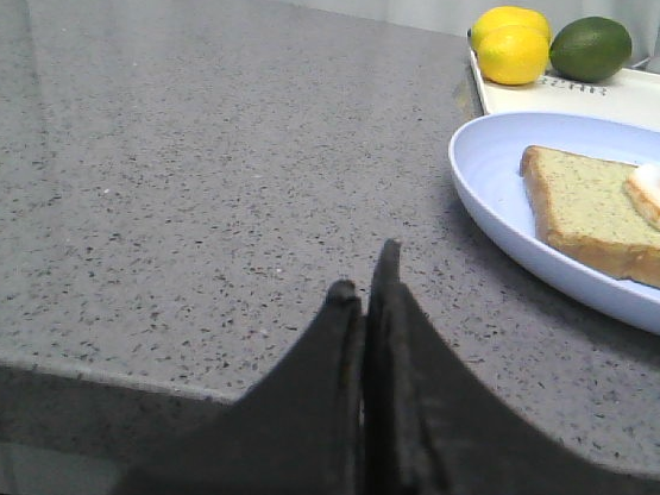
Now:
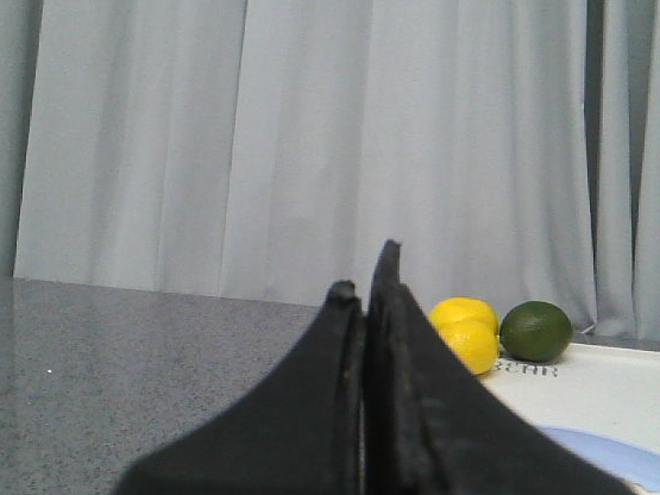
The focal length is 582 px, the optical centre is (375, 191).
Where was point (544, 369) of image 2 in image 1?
[592, 88]
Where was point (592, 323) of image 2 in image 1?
[648, 56]
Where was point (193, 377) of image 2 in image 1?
[219, 52]
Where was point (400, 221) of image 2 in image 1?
out of view
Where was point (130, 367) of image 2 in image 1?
[151, 36]
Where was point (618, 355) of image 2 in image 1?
out of view
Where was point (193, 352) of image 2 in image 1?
[218, 34]
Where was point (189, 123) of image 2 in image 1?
out of view
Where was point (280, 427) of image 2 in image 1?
on the gripper
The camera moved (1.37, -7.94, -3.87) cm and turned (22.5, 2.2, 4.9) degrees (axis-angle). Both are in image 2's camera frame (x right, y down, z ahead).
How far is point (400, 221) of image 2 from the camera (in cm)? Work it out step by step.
Match in image 1: out of view, so can't triangulate
Depth: about 81.6 cm
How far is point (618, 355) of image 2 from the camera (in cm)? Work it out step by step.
Match in image 1: out of view, so can't triangulate
Depth: about 71.1 cm
